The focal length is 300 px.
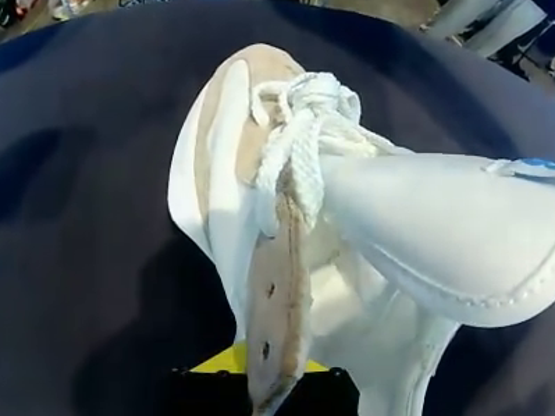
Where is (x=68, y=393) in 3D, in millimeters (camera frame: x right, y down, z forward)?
(-160, 140, 150)

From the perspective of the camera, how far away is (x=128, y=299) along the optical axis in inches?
7.15

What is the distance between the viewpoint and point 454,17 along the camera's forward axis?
1.123 meters

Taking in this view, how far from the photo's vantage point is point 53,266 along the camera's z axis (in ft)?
0.577

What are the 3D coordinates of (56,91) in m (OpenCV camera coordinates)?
(-0.217, -0.123, 0.216)

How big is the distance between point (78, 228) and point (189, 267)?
0.095 m

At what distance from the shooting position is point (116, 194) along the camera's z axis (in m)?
0.200

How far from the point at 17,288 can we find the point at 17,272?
14 millimetres

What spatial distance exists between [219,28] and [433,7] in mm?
2455

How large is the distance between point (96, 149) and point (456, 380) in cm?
38.2

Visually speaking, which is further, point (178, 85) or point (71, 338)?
point (178, 85)

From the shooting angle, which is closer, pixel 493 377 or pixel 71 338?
pixel 71 338

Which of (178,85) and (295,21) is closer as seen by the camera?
(178,85)

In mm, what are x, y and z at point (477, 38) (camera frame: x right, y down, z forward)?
(1126, -967, 1154)

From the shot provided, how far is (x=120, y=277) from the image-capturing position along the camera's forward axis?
185 mm

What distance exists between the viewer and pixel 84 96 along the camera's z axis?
0.219m

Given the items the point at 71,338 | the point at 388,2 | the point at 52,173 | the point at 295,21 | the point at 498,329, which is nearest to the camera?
the point at 71,338

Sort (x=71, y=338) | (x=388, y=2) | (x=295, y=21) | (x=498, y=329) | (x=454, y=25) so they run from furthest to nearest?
(x=388, y=2) → (x=454, y=25) → (x=295, y=21) → (x=498, y=329) → (x=71, y=338)

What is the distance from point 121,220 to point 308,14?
296 millimetres

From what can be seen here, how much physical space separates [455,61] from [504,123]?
0.355 feet

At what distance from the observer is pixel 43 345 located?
156 millimetres

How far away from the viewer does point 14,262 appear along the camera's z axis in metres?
0.169

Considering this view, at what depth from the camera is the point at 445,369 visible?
204 mm
